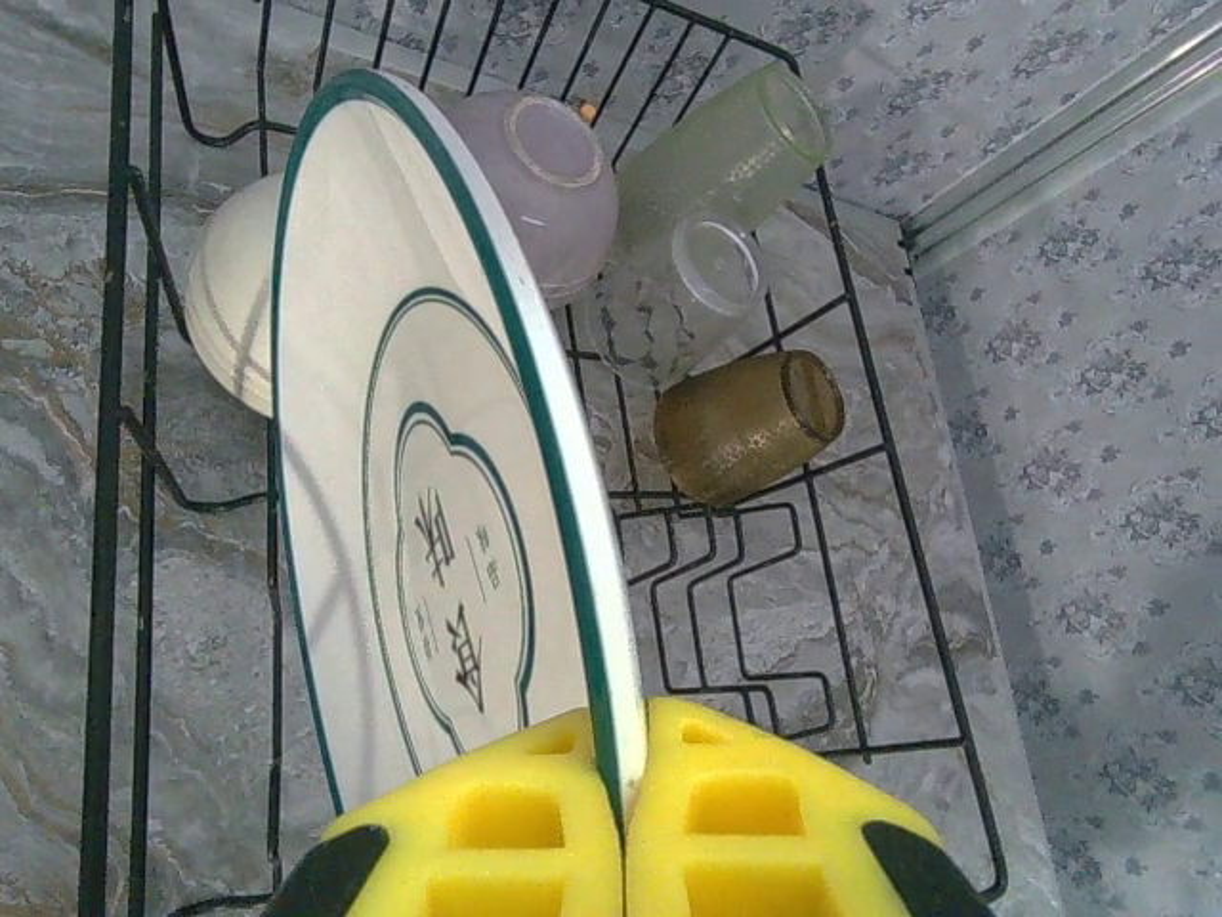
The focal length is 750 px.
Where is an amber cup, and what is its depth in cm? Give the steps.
Location: (749, 425)
Opposite edges: (662, 458), (838, 391)
Apparent size = √((838 − 662)² + (458 − 391)²) = 188 px
True size ≈ 9.7 cm
Depth = focal length × true size ÷ apparent size = 750 × 9.7 ÷ 188 = 38.7 cm
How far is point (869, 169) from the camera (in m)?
0.623
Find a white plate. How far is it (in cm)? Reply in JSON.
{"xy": [440, 554], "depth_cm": 16.5}
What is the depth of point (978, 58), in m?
0.521
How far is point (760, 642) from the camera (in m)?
0.436
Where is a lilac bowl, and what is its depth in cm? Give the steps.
Location: (548, 163)
Opposite edges: (504, 93), (598, 270)
Apparent size = √((598 − 504)² + (270 − 93)²) = 200 px
True size ≈ 9.4 cm
Depth = focal length × true size ÷ apparent size = 750 × 9.4 ÷ 200 = 35.2 cm
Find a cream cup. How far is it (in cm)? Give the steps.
Location: (226, 316)
Opposite edges: (227, 392), (235, 194)
Apparent size = √((235 − 227)² + (392 − 194)²) = 198 px
True size ≈ 7.7 cm
Depth = focal length × true size ÷ apparent size = 750 × 7.7 ÷ 198 = 29.2 cm
